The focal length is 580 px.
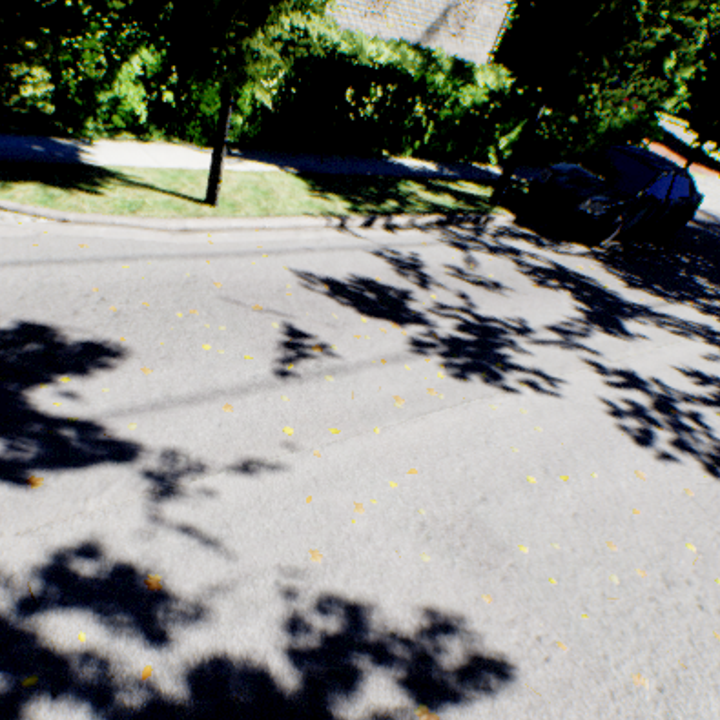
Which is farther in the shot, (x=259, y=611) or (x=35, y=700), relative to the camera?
(x=259, y=611)

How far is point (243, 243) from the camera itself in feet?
27.9

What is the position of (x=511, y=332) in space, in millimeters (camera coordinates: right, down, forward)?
(2061, -339, 8670)

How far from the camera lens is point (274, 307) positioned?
721 cm

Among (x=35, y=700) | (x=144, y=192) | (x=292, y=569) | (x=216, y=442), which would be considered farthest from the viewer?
(x=144, y=192)

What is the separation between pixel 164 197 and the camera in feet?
28.5

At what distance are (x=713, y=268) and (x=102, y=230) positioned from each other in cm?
1364

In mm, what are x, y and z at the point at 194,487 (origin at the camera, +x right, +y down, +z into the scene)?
(-1310, 1006, 4380)

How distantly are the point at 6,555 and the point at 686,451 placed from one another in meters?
7.23

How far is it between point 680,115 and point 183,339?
52.0m

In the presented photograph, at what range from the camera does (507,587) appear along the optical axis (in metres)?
4.64

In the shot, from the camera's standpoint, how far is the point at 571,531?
5.46m

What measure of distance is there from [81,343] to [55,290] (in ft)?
3.30

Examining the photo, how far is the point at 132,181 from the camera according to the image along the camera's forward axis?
885 centimetres

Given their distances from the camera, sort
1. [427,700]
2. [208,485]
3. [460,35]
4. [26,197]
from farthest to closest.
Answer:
1. [460,35]
2. [26,197]
3. [208,485]
4. [427,700]

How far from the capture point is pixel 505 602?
4.51 m

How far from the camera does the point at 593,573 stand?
509cm

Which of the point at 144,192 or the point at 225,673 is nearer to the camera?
the point at 225,673

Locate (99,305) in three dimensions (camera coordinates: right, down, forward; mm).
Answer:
(-2801, -585, 6012)

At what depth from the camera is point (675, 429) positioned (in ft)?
25.4

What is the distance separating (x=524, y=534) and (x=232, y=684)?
2960mm

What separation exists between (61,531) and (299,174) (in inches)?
364

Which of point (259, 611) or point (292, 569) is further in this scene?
point (292, 569)
